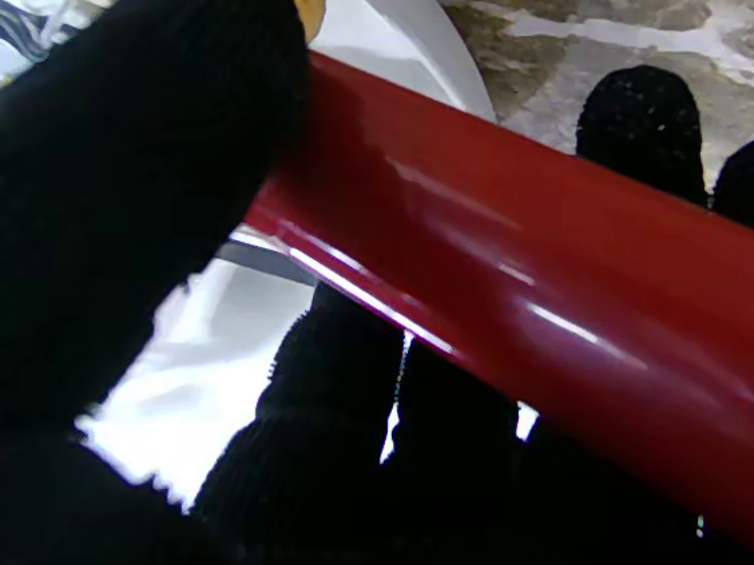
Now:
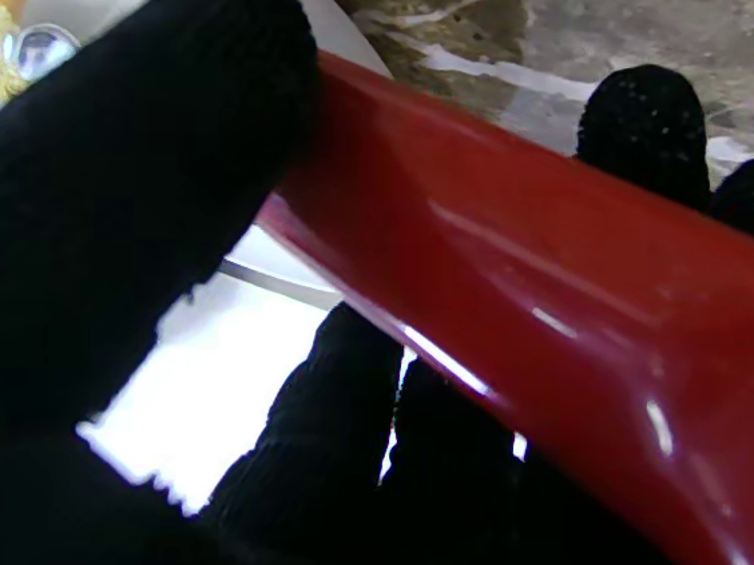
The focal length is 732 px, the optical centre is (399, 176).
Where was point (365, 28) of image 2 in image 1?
[446, 1]
